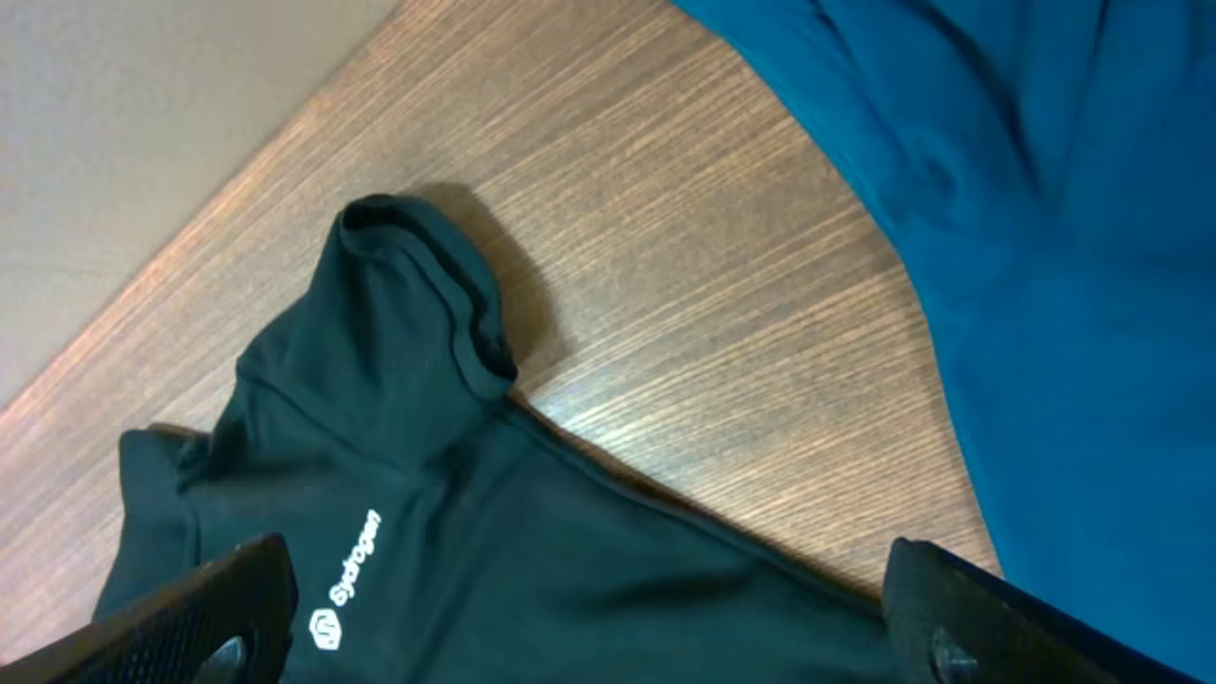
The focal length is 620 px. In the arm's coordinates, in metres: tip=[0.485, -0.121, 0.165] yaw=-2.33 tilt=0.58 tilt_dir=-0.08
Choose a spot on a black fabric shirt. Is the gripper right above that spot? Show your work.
Black fabric shirt: pixel (496, 569)
Spot straight below the gripper: (762, 428)
Error right in the picture ≈ -0.131 m
Error up in the picture ≈ -0.079 m
Picture right, in the arm's axes = (cos(yaw), sin(yaw)) = (cos(-2.33), sin(-2.33)) = (-0.688, -0.725)
Picture up, in the arm's axes = (-sin(yaw), cos(yaw)) = (0.725, -0.688)
Move = error right * picture right + error up * picture up = -0.131 * (-0.688, -0.725) + (-0.079) * (0.725, -0.688) = (0.033, 0.149) m
Target = tip + move = (0.485, -0.121) + (0.033, 0.149) = (0.518, 0.028) m
Length of the move = sqrt(0.033^2 + 0.149^2) = 0.153 m
Lined up (within 0.02 m)? 0.153 >= 0.02, so no
